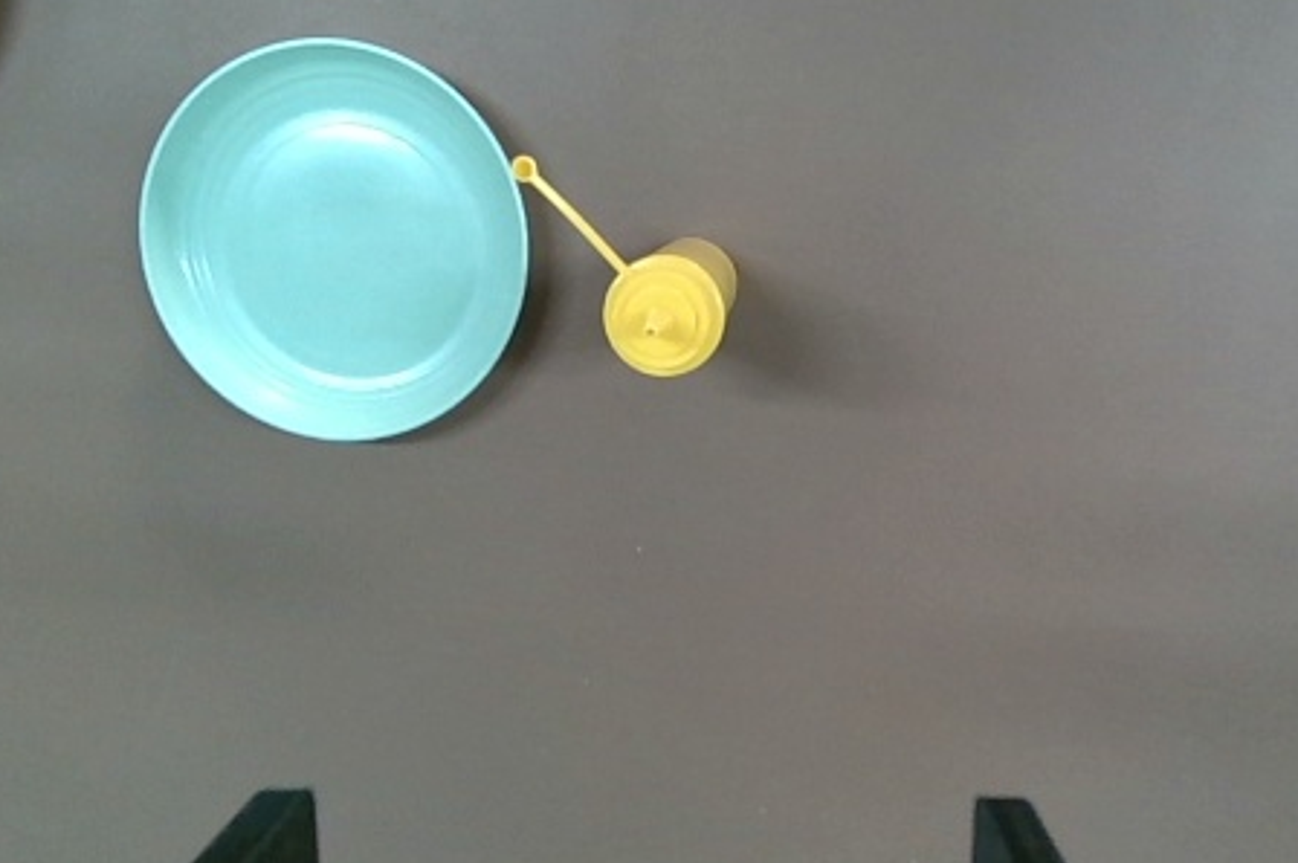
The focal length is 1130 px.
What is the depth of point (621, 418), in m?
0.591
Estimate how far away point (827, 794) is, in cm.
62.5
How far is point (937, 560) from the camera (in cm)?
59.5
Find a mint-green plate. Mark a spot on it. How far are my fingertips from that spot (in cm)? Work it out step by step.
Where the fingertips would meet: pixel (655, 821), depth ≈ 16.4 cm
Mint-green plate: pixel (331, 204), depth ≈ 57.0 cm
Forward = object depth − fingertip depth = 57.0 − 16.4 = 40.6 cm
Right of the fingertips ≈ -19.2 cm
Down from the fingertips ≈ -16.7 cm
Distance = √(forward² + right² + down²) = √(40.6² + (-19.2)² + (-16.7)²) = 47.9 cm
